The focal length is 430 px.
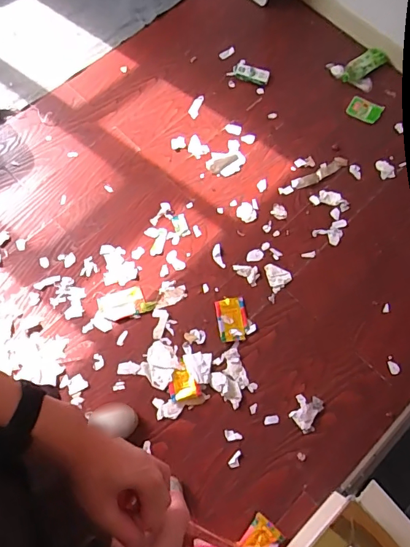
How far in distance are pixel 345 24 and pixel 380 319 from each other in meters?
1.111

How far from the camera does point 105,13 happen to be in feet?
6.063

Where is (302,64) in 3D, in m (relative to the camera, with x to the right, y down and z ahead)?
(0.370, -0.795, 1.642)

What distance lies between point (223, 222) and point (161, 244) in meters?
0.227

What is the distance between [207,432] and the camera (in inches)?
50.57

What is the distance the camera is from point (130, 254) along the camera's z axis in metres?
1.464

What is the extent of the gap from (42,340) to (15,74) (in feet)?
3.640

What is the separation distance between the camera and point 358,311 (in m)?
1.380

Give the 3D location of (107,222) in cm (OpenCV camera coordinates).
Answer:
(-33.8, -17.6, 150.1)

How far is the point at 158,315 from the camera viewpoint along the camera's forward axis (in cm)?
140.0

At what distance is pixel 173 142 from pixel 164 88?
246 mm

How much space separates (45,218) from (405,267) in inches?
48.54

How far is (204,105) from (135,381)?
1031 millimetres

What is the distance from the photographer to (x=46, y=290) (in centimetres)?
143.8

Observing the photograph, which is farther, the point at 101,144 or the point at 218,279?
the point at 101,144

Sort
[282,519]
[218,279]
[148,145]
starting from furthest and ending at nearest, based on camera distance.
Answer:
[148,145], [218,279], [282,519]

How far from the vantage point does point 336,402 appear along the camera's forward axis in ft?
4.261

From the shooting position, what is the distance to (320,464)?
48.94 inches

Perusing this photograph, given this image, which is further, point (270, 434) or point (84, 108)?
point (84, 108)

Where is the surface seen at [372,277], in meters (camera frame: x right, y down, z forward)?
(0.548, 0.013, 1.415)

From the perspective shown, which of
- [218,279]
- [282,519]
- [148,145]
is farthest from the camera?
[148,145]

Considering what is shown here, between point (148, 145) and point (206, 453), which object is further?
point (148, 145)

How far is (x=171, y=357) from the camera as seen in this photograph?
4.404 ft
